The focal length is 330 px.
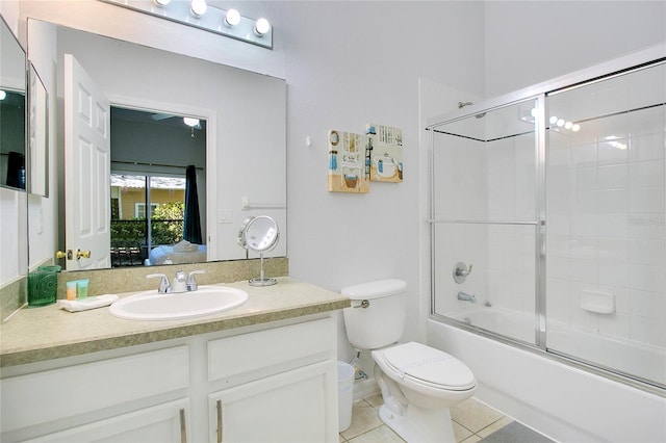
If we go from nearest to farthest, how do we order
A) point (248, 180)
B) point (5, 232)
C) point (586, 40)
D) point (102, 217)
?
point (5, 232)
point (102, 217)
point (248, 180)
point (586, 40)

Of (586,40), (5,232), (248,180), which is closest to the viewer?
(5,232)

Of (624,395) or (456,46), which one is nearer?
(624,395)

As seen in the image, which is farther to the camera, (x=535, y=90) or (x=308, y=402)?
(x=535, y=90)

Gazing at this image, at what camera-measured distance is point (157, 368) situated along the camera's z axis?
0.96 m

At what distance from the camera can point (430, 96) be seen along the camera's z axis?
2.45 metres

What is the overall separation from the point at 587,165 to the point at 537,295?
1.03 m

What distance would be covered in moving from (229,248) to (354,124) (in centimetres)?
106

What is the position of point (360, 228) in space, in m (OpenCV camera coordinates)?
(0.17, 0.04, 2.10)

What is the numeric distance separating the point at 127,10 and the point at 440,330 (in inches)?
97.7

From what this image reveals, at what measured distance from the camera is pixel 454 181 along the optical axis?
260cm

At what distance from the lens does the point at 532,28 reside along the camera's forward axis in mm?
2541

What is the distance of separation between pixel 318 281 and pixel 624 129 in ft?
6.90

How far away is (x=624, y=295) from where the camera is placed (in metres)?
2.07

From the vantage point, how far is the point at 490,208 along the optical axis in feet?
9.12

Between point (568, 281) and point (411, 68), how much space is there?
184 centimetres

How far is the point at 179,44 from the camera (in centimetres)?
154

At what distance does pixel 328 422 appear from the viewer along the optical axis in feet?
4.22

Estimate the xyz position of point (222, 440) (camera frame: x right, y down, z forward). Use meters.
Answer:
(-0.35, 0.69, 1.06)

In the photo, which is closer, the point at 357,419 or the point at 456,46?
the point at 357,419

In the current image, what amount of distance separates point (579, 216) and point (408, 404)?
1.70 metres

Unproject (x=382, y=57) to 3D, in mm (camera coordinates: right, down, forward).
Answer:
(325, -1079, 2201)

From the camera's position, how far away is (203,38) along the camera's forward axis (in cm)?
159
